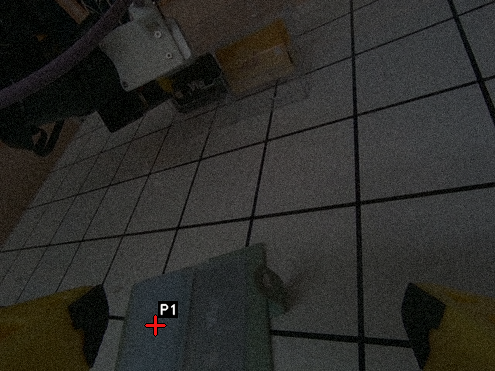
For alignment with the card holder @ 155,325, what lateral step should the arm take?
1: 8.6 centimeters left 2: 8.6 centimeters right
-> 1
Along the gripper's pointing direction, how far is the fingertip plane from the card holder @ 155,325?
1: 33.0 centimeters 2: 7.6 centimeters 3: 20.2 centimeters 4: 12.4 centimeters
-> 4
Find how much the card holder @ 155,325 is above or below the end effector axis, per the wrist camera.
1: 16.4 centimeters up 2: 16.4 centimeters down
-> 2
